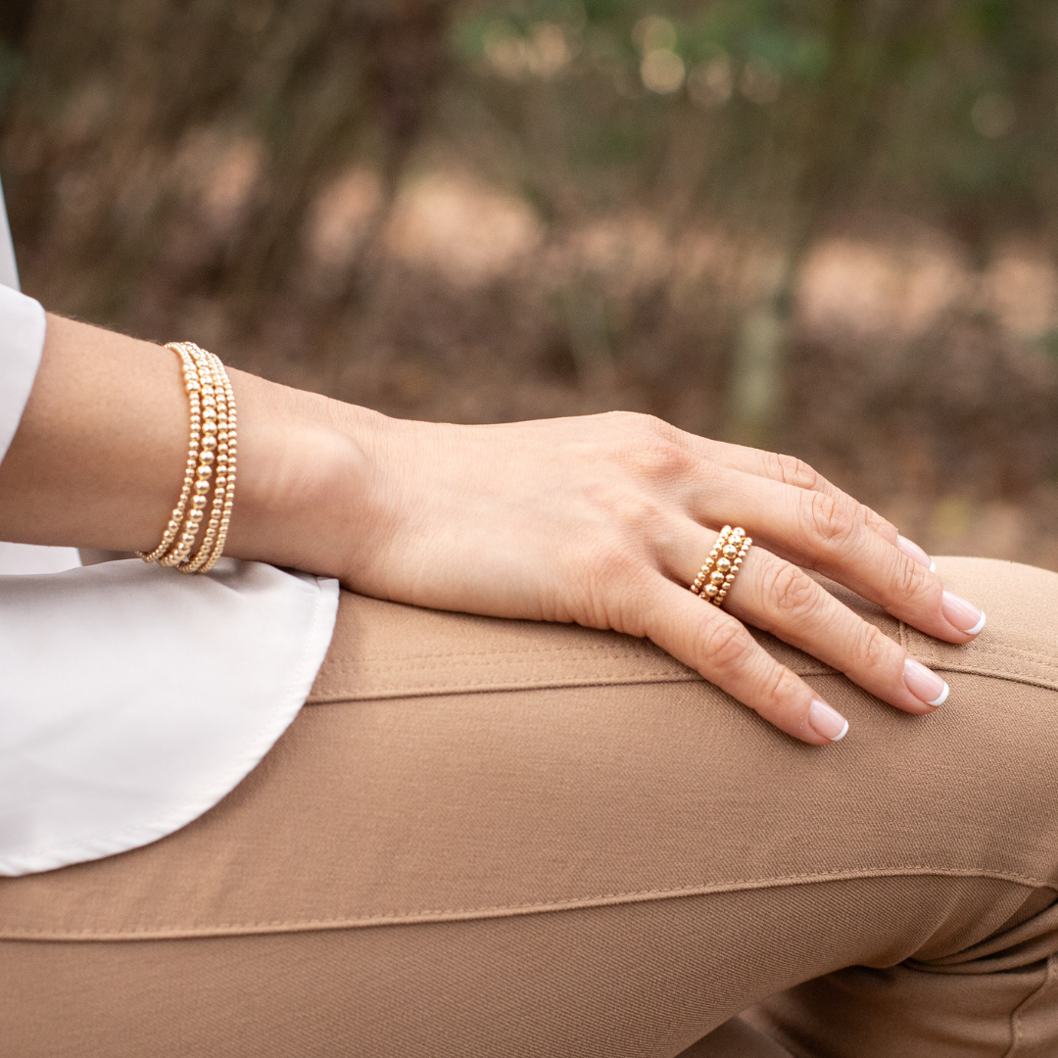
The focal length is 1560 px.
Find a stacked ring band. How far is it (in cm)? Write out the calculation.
Position in the image: (722, 565)
Edge pixels: (704, 598), (741, 528)
Span in pixels = √((741 − 704)² + (598 − 528)²) = 79 px
Actual span ≈ 2.1 cm
Depth = focal length × actual span ÷ span in pixels = 1560 × 2.1 ÷ 79 = 41.5 cm
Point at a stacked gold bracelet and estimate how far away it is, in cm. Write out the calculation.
Position in the image: (203, 466)
Edge pixels: (193, 572), (212, 355)
Span in pixels = √((212 − 193)² + (572 − 355)²) = 218 px
Actual span ≈ 5.6 cm
Depth = focal length × actual span ÷ span in pixels = 1560 × 5.6 ÷ 218 = 40.1 cm
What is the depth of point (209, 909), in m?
0.38
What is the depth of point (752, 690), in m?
0.40
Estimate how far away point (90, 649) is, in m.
0.38
